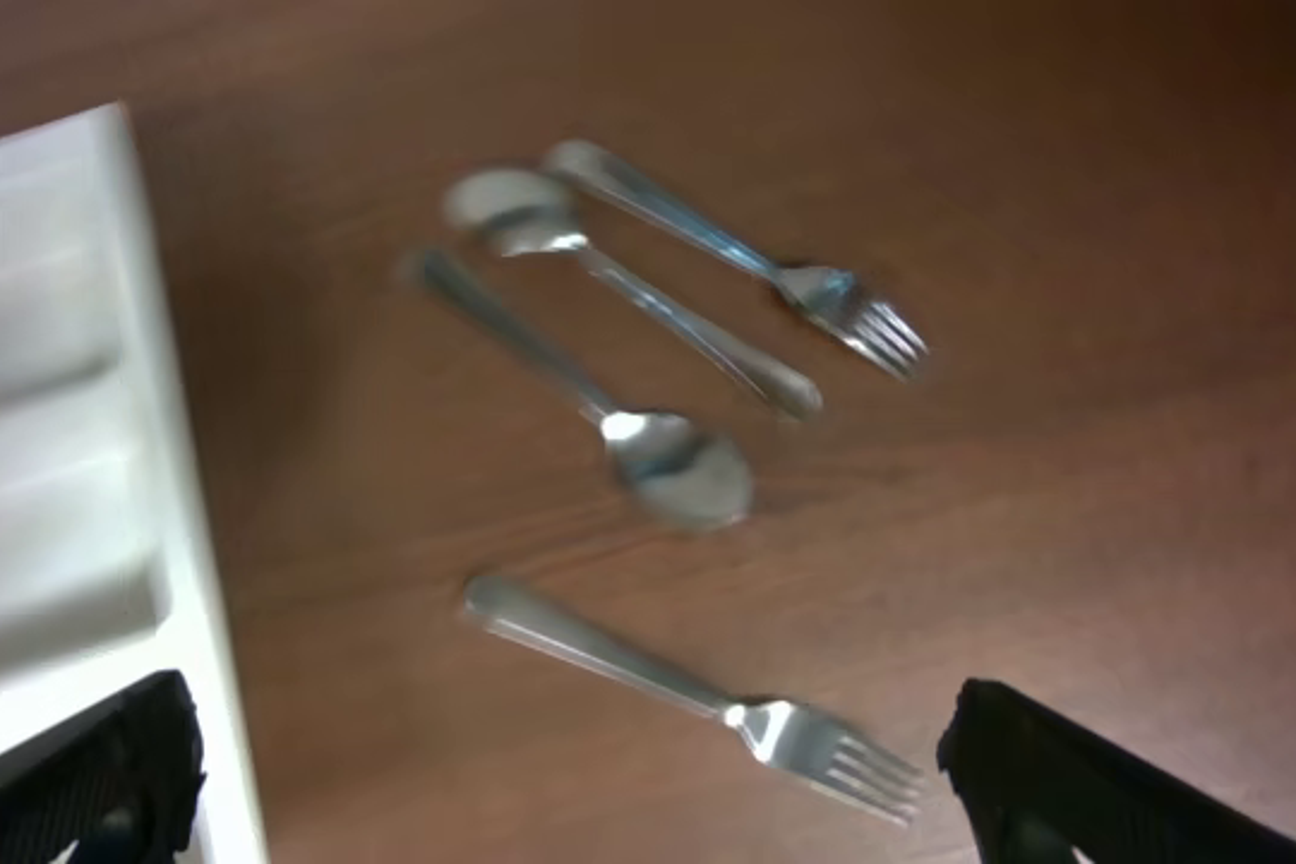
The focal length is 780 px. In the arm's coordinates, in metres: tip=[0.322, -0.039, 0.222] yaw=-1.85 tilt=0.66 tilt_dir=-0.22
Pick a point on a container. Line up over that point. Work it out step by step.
Container: pixel (3, 481)
Where the gripper would land: (598, 640)
Error right in the image ≈ -0.268 m
Error up in the image ≈ 0.066 m
Image right, in the arm's axes = (cos(yaw), sin(yaw)) = (cos(-1.85), sin(-1.85)) = (-0.276, -0.961)
Image up, in the arm's axes = (-sin(yaw), cos(yaw)) = (0.961, -0.276)
Move = error right × image right + error up × image up = -0.268 × (-0.276, -0.961) + 0.066 × (0.961, -0.276) = (0.137, 0.239) m
Target = tip + move = (0.322, -0.039) + (0.137, 0.239) = (0.459, 0.200) m
Length of the move = √(0.137² + 0.239²) = 0.275 m
Lined up before moving (within 0.02 m)? 0.275 ≥ 0.02, so no
